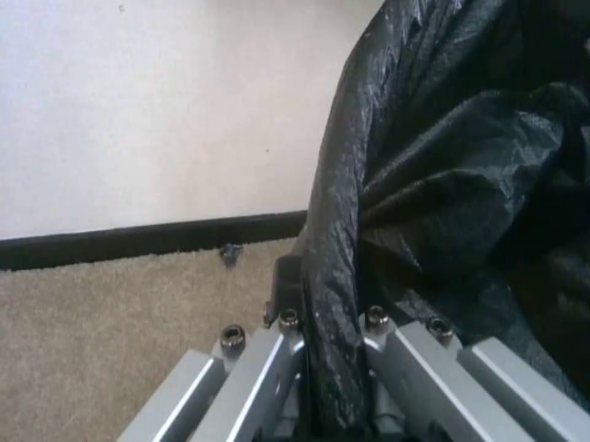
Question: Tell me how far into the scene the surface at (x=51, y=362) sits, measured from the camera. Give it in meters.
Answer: approximately 0.438 m

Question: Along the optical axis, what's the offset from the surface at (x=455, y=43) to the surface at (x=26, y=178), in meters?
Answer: approximately 0.285 m

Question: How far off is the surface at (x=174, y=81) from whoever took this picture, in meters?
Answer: approximately 0.406 m

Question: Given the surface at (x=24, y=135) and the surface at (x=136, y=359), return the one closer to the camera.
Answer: the surface at (x=24, y=135)

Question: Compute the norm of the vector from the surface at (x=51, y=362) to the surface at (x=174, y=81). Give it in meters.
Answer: approximately 0.359 m

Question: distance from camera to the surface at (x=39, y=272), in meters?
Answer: approximately 0.508 m

